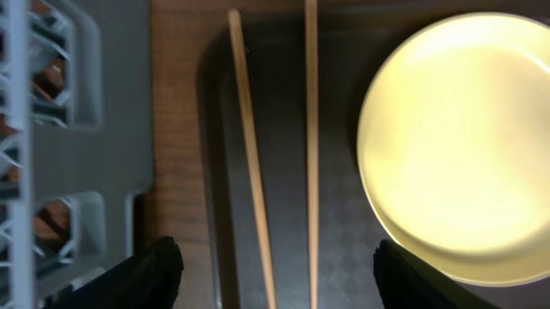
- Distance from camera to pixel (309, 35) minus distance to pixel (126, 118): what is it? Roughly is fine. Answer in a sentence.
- The depth gap between pixel (126, 118) and the farther pixel (309, 35) is 28 mm.
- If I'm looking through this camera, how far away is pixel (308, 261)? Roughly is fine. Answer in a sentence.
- The camera depth at pixel (308, 261) is 208 mm.
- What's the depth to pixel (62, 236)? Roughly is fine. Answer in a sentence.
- Relative to the camera, pixel (62, 236) sits at a depth of 204 mm.
